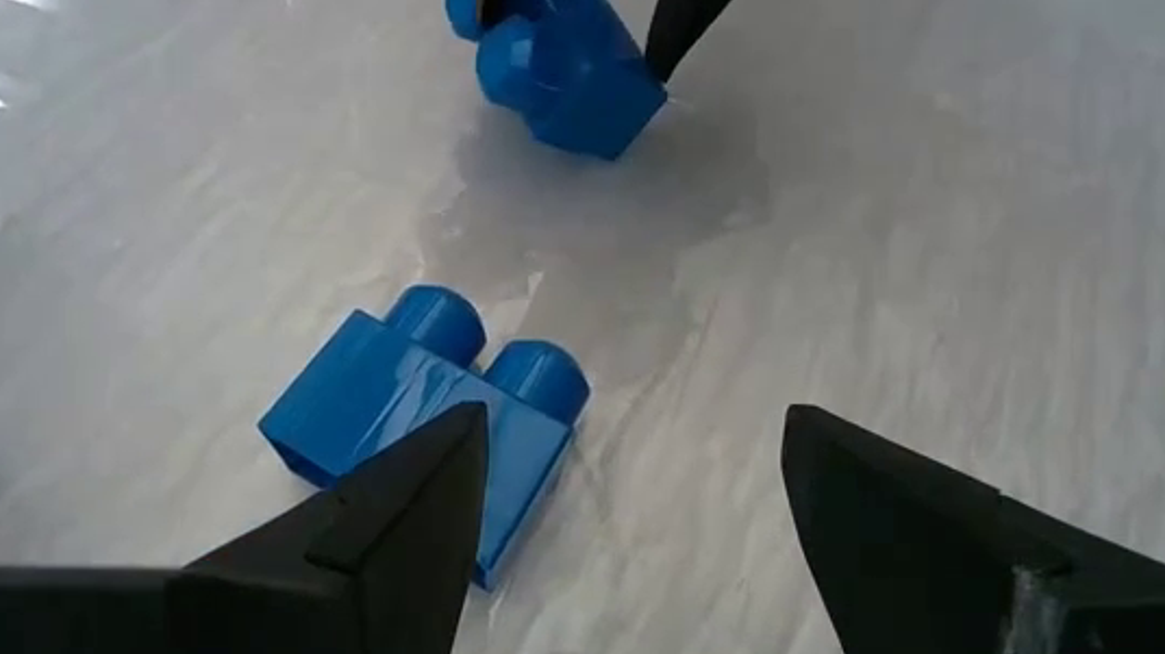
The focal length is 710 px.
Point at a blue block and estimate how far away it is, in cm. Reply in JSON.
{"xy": [561, 66], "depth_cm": 21.4}
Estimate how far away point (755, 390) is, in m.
0.212
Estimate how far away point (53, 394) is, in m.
0.194
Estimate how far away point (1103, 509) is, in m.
0.201
